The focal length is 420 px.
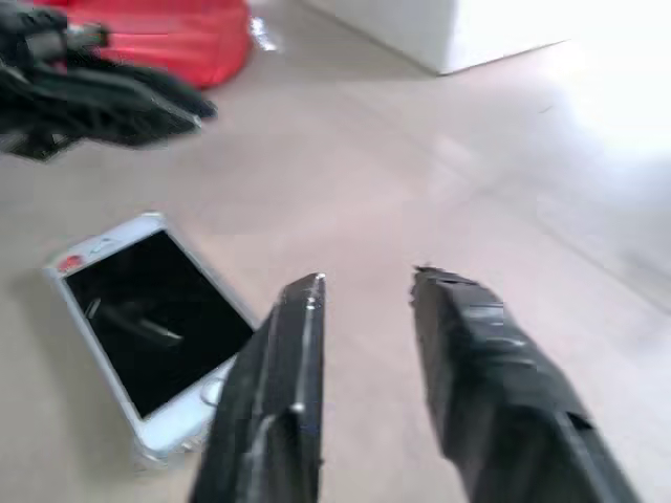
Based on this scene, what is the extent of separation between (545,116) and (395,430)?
0.816ft

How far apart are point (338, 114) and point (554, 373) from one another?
26.8 centimetres

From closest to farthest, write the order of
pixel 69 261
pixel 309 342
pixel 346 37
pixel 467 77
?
pixel 309 342, pixel 69 261, pixel 467 77, pixel 346 37

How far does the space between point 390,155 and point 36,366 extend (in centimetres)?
21.0

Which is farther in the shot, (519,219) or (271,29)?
(271,29)

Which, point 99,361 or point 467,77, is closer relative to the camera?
point 99,361

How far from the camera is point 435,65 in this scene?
32.2 centimetres

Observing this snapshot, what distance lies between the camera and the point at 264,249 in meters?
0.206

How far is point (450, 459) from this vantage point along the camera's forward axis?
0.071 meters

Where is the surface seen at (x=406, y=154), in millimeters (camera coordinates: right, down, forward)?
(47, -60, 257)

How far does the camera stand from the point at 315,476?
60 mm

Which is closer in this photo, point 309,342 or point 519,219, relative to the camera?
point 309,342

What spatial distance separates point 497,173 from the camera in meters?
0.236

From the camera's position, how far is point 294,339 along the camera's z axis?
0.220ft

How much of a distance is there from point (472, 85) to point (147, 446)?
31.7 cm

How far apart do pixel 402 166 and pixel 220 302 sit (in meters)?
0.138

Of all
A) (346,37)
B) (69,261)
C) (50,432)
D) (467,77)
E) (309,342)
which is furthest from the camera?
(346,37)

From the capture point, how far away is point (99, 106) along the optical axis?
163 mm

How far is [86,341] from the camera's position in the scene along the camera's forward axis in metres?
0.163

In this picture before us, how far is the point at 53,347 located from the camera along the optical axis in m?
0.170

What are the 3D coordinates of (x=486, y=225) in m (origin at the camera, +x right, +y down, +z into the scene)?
(0.079, -0.013, 0.207)

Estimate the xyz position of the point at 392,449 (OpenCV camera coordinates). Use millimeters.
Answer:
(18, 57, 119)

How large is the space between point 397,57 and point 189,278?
288mm
